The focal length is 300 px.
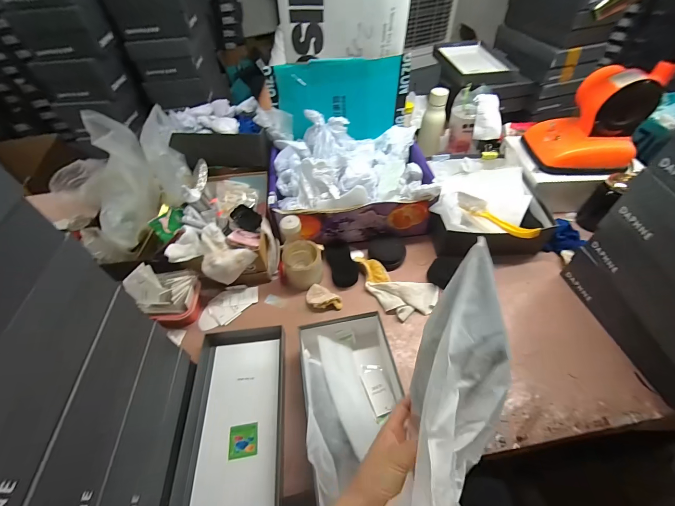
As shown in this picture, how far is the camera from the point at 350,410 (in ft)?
1.551

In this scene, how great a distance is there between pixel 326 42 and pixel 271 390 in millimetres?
768

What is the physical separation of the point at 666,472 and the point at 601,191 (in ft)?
2.658

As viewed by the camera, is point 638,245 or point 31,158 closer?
point 638,245

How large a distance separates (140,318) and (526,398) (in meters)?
0.652

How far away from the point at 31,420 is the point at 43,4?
0.881 metres

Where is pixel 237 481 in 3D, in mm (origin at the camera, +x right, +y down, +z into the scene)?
(-160, 366, 476)

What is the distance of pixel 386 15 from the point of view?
2.109 ft

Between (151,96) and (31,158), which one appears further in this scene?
(31,158)

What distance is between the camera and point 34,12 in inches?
25.56

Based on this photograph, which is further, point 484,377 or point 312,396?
point 312,396

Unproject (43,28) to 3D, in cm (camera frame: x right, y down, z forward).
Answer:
(-66.8, -51.0, 67.3)

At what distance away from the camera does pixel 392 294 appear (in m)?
0.670

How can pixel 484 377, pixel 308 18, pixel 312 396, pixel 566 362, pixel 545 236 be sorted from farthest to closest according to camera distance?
pixel 545 236
pixel 308 18
pixel 566 362
pixel 312 396
pixel 484 377

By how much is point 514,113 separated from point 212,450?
1.330 m

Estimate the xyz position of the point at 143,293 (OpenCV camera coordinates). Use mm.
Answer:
(-408, 84, 622)

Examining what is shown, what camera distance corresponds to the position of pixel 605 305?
0.592 metres

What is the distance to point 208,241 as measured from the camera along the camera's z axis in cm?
61.3

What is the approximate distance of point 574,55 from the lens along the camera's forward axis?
87.4cm

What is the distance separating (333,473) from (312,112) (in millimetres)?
754

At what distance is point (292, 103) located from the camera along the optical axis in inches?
30.35

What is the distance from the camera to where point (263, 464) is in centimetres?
49.2

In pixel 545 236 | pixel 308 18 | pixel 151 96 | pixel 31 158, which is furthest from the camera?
pixel 31 158
